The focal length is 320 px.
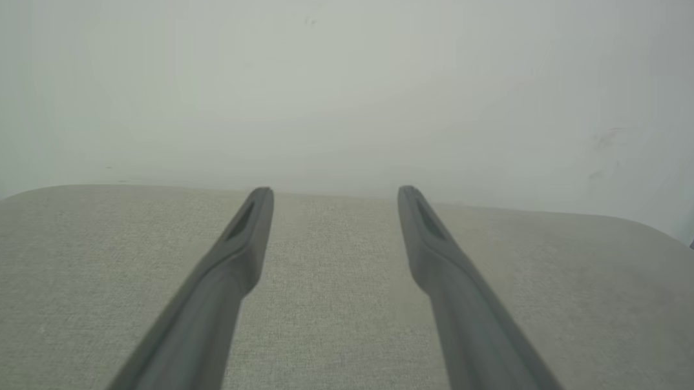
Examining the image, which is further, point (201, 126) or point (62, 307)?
point (201, 126)

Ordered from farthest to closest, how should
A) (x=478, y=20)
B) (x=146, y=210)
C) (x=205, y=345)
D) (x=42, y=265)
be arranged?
1. (x=478, y=20)
2. (x=146, y=210)
3. (x=42, y=265)
4. (x=205, y=345)

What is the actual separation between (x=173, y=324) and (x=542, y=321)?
0.345 meters

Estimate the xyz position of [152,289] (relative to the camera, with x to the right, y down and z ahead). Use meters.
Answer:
(-0.170, 0.083, 0.281)

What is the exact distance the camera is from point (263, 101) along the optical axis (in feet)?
1.987

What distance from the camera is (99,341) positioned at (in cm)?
23.3

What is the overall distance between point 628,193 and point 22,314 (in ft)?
3.918

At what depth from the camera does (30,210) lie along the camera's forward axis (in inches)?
14.60

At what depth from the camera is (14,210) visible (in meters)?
0.365

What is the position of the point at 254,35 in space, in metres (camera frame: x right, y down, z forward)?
(-0.166, -0.288, 0.548)

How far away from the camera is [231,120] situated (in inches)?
24.32

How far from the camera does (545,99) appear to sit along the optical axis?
0.678 m

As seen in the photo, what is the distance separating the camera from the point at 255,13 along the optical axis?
532mm

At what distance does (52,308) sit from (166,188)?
0.783 ft

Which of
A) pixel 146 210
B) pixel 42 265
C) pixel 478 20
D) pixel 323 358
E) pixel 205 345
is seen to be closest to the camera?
pixel 205 345

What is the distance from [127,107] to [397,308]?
609mm

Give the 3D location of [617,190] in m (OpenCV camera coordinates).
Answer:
(0.729, -0.010, 0.834)

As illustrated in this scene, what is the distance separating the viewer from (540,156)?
0.748 meters

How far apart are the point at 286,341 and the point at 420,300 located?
13.2 centimetres

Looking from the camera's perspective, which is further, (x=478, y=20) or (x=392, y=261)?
(x=478, y=20)

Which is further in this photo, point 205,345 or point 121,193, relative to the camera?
point 121,193

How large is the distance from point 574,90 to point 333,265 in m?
0.690

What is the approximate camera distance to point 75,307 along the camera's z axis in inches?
10.05
